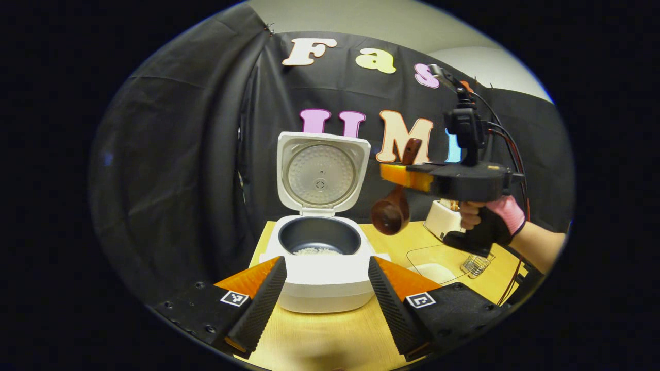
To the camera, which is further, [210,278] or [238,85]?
[238,85]

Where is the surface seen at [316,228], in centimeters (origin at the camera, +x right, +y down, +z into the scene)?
(-4.1, 12.9, 45.4)

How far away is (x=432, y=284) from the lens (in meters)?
0.08

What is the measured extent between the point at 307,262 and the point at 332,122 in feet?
2.21

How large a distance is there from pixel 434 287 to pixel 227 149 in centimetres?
72.8

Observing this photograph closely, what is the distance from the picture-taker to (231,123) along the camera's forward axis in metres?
0.54

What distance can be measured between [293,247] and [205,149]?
1.611 ft

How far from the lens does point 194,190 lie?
0.41m

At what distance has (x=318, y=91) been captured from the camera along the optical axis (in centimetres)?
66.0

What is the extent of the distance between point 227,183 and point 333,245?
1.626 ft

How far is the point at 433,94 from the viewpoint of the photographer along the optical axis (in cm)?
64.9

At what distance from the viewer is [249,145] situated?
0.64 metres

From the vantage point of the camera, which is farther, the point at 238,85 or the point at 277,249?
the point at 238,85

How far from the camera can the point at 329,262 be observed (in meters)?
0.25

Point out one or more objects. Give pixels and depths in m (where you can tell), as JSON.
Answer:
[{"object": "chopstick holder", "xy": [475, 266]}, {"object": "little rice", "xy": [317, 251], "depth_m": 0.439}, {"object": "white rice cooker", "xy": [322, 281], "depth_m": 0.205}, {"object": "wooden spoon", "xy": [390, 216]}, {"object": "wooden table", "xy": [330, 340]}]

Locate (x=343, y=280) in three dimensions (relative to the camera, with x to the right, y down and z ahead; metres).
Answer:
(0.019, 0.155, 0.210)

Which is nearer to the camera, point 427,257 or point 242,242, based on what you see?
point 427,257

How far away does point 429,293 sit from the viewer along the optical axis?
6.1cm
